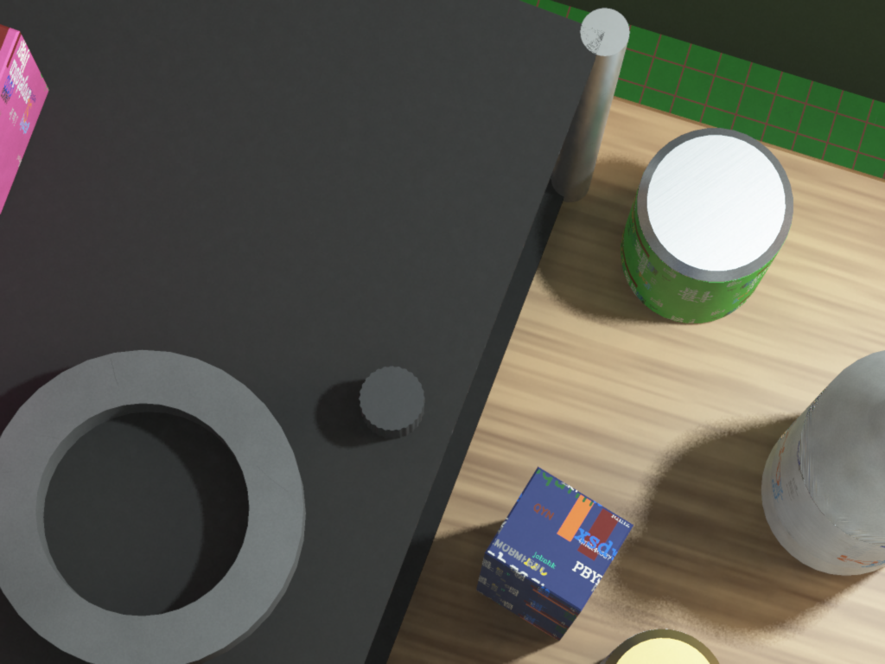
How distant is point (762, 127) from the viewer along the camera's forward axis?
8.067 feet

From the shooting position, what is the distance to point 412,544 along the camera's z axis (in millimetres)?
1454

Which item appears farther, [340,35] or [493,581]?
[493,581]

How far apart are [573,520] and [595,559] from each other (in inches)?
0.69

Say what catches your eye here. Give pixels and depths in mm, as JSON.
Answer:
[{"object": "can", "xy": [705, 225], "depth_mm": 1364}, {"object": "box", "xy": [550, 553], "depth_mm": 1264}]

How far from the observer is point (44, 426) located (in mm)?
1161

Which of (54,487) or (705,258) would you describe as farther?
(705,258)

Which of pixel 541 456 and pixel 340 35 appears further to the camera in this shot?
pixel 541 456

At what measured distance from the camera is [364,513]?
118.1 cm

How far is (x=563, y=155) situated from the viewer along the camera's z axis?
1400mm

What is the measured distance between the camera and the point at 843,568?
1.43 m

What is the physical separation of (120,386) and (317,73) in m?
0.14

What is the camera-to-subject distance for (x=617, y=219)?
4.882 ft

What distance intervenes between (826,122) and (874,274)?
0.99 m

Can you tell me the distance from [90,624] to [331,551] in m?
0.09

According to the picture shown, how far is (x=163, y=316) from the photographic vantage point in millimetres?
1192

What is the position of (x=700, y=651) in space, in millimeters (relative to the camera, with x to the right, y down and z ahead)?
(105, 130, 1325)

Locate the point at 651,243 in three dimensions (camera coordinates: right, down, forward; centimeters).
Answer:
(8.8, -3.7, 136.5)
